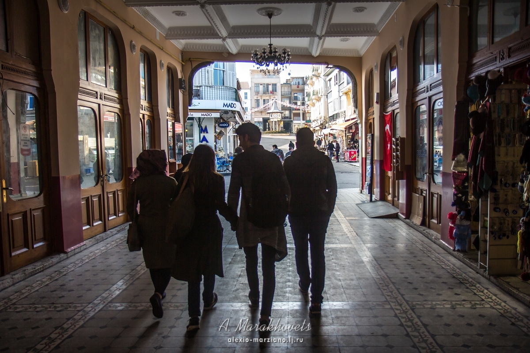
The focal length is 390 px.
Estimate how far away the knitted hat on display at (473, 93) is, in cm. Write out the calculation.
Opposite edges: (471, 84), (475, 102)
True size ≈ 21.9 cm
Apparent size = sqrt((475 - 471)^2 + (102 - 84)^2) = 18 px
Depth = focal length * true size / apparent size = 390 * 21.9 / 18 = 474.5 cm
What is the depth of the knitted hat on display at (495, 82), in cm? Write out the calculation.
Opposite edges: (493, 70), (492, 94)
True size ≈ 26.8 cm
Apparent size = sqrt((493 - 492)^2 + (94 - 70)^2) = 24 px
Depth = focal length * true size / apparent size = 390 * 26.8 / 24 = 435.5 cm
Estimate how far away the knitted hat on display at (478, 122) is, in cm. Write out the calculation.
Opposite edges: (477, 110), (477, 135)
True size ≈ 27.6 cm
Apparent size = 135 - 110 = 25 px
Depth = focal length * true size / apparent size = 390 * 27.6 / 25 = 430.6 cm
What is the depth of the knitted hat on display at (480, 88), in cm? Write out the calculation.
Opposite edges: (480, 75), (479, 99)
True size ≈ 28.4 cm
Apparent size = sqrt((480 - 479)^2 + (99 - 75)^2) = 24 px
Depth = focal length * true size / apparent size = 390 * 28.4 / 24 = 461.5 cm
